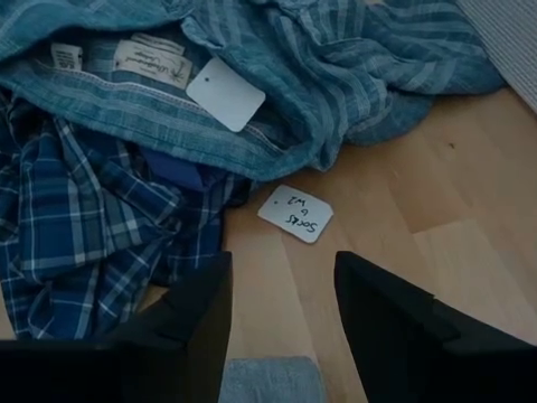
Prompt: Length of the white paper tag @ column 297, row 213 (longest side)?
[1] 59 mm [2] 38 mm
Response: [1]

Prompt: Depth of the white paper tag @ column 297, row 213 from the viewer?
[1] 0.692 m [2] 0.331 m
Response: [2]

